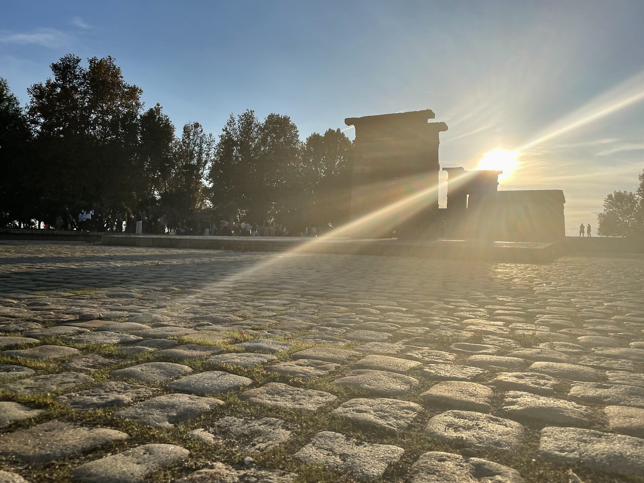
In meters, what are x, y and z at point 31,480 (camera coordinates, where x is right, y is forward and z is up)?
(-0.84, 1.37, -0.69)

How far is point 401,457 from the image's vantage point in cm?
157

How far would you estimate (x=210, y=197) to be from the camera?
157 ft

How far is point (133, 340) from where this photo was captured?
315 centimetres

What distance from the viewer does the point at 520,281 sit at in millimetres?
7977

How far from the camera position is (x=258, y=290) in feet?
20.1

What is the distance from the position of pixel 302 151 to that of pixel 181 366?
5064cm

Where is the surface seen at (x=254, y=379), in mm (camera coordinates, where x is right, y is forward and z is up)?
(-340, 2375, -696)

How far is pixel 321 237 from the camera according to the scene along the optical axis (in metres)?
30.7

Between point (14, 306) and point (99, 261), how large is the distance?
231 inches

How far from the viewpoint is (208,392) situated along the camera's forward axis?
215 centimetres

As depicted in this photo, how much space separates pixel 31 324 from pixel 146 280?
3287 mm

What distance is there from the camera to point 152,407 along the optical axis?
6.33 ft

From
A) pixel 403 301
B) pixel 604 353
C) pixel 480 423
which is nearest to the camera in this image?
pixel 480 423

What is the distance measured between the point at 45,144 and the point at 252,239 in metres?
19.5

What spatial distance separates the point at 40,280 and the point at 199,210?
45565 mm

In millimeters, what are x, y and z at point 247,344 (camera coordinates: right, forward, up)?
(-493, 3107, -682)

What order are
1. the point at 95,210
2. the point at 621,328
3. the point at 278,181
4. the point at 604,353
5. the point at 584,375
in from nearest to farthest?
the point at 584,375 < the point at 604,353 < the point at 621,328 < the point at 95,210 < the point at 278,181

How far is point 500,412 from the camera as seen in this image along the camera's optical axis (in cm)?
201

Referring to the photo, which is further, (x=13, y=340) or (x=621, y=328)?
(x=621, y=328)

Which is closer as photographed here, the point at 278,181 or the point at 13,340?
the point at 13,340

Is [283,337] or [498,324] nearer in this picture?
[283,337]

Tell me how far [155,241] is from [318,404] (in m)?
17.1
